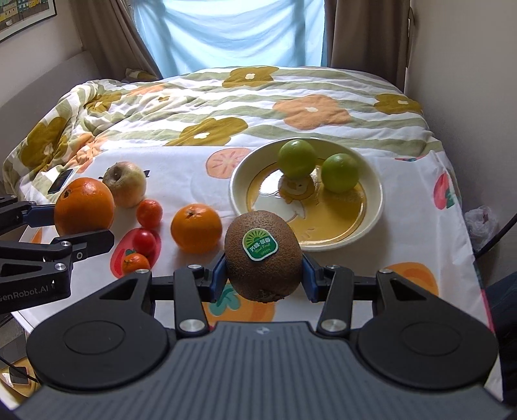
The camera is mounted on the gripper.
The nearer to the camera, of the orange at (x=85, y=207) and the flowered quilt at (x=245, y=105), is the orange.
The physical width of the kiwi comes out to 4.0 centimeters.
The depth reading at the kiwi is 11.5 centimeters.
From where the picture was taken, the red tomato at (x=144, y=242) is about 27.1 centimeters away.
